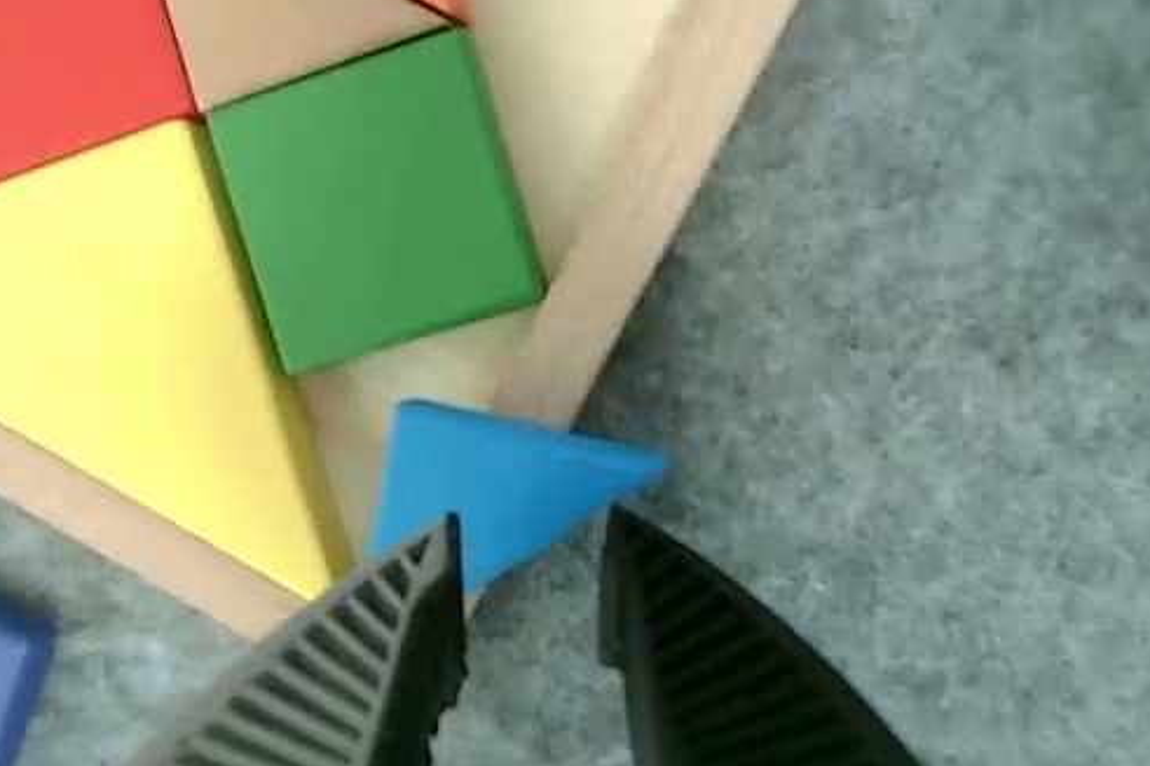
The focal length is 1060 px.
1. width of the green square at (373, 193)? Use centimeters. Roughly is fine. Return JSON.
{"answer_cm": 4}
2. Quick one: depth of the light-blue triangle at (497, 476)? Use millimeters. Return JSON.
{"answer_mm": 128}
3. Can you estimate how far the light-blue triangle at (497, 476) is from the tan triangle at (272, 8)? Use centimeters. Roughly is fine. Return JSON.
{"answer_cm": 7}
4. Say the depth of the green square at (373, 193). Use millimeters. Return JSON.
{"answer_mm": 133}
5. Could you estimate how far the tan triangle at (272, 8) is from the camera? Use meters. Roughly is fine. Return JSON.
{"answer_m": 0.13}
